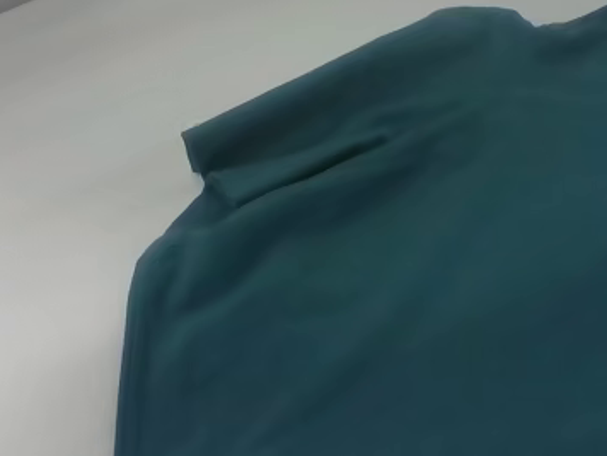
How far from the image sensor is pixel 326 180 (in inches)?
19.46

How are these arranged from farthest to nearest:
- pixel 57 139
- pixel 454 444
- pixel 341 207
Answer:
pixel 57 139, pixel 341 207, pixel 454 444

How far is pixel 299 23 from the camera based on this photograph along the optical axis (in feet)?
2.116

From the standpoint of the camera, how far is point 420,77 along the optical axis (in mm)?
538

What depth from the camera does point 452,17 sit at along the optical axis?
1.840 feet

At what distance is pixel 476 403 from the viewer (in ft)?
1.267

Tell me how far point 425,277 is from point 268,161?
0.116 metres

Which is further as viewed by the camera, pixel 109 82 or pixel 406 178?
pixel 109 82

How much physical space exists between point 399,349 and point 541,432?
70 mm

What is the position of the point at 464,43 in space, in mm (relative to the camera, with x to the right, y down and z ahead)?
(86, -98, 548)

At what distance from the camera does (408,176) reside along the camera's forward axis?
0.493 m

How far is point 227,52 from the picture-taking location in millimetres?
638

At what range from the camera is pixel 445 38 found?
0.549 metres

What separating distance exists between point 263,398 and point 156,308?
7.8 cm

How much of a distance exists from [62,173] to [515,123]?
25.1 cm

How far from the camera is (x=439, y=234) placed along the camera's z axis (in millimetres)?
459

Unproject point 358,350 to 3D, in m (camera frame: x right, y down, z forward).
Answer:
(0.023, 0.050, 0.421)

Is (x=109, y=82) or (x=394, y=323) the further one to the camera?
(x=109, y=82)

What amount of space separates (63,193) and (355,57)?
0.571 feet

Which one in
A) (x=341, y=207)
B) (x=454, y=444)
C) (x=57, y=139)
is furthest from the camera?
(x=57, y=139)

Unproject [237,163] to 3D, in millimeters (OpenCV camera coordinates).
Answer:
(-33, -33, 520)

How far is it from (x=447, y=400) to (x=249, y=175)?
17.2 centimetres

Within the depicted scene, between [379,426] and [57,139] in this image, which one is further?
[57,139]
